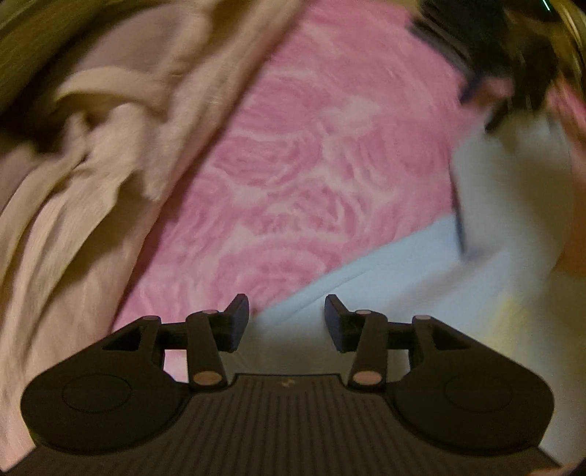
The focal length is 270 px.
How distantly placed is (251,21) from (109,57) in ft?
0.625

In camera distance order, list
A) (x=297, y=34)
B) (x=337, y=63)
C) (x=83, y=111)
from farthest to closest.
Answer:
(x=297, y=34), (x=337, y=63), (x=83, y=111)

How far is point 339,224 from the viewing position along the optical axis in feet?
0.701

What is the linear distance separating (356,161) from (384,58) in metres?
0.222

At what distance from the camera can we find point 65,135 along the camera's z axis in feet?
0.510

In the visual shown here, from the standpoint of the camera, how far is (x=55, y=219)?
13.2 cm

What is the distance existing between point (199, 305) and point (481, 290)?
21.9 centimetres

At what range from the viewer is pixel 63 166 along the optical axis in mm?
143

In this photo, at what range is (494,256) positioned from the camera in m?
0.180

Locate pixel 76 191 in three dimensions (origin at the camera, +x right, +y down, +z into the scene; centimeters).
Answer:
(-14.3, -2.9, 14.3)

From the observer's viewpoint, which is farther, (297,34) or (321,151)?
(297,34)

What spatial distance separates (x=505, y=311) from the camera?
6.30 inches

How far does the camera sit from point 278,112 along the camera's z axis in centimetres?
27.8

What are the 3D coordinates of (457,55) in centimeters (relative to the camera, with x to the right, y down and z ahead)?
(28.3, -29.9, 31.4)

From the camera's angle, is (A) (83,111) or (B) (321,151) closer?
(A) (83,111)

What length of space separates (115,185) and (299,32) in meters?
0.398

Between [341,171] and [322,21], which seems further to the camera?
[322,21]

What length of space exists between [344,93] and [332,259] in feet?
0.677

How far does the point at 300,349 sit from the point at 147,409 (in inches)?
5.53

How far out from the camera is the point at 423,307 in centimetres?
17.5

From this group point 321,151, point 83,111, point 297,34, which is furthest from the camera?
point 297,34

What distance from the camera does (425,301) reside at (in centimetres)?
17.7

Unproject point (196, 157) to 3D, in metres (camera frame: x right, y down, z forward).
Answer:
(-0.090, -0.077, 0.255)
